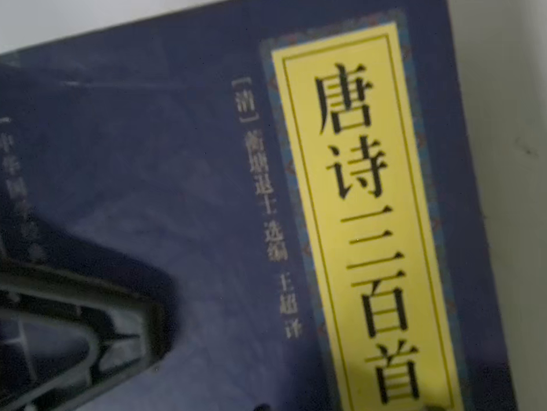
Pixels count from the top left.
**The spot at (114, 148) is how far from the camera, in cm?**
10.6 cm

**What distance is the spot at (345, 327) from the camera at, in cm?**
9.3 cm

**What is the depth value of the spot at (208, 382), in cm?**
10.3 cm

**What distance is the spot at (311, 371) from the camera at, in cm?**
9.6 cm

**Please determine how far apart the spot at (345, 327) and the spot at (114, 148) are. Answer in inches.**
2.8 in

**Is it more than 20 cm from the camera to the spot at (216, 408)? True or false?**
false

